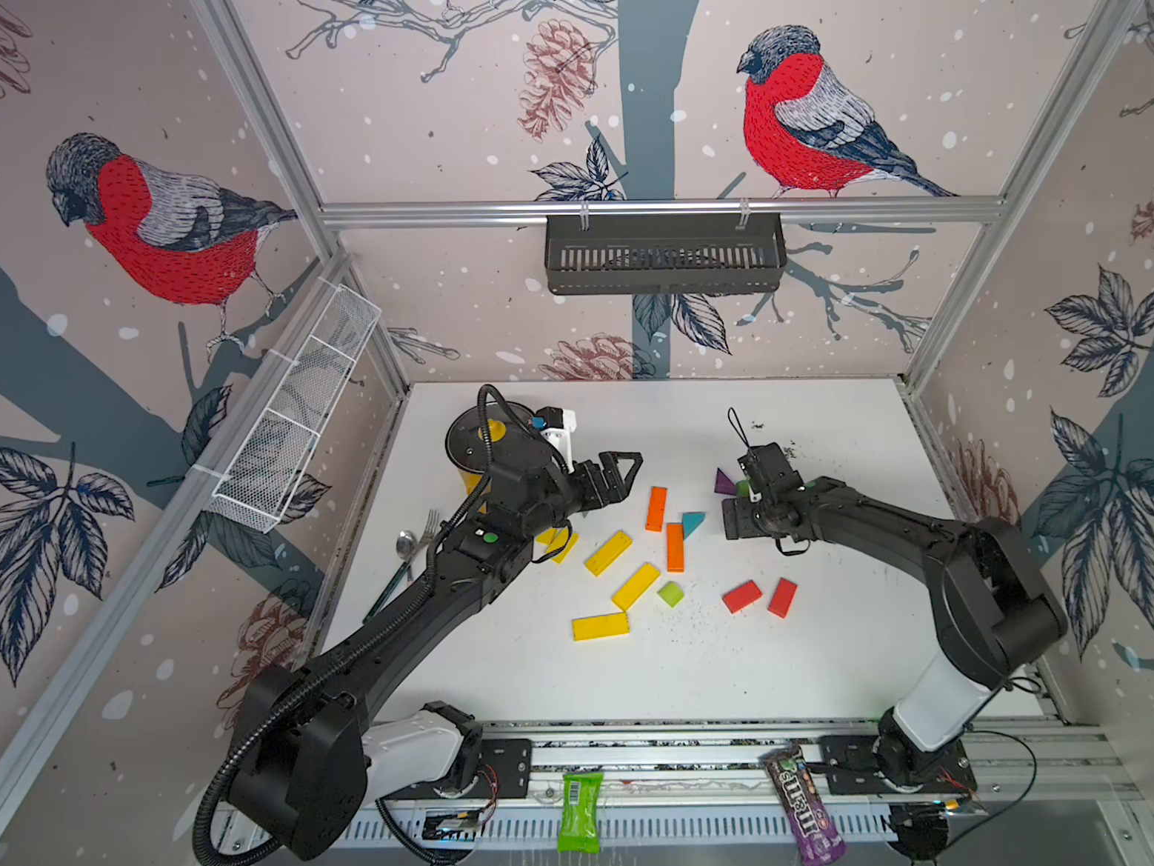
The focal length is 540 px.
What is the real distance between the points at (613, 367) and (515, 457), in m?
0.674
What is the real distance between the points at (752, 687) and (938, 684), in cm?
30.8
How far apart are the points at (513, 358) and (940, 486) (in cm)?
93.2
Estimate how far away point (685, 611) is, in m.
0.896
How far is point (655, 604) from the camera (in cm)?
90.4
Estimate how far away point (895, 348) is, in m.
1.213
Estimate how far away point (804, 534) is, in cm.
68.9
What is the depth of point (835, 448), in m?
1.111
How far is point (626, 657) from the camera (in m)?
0.863
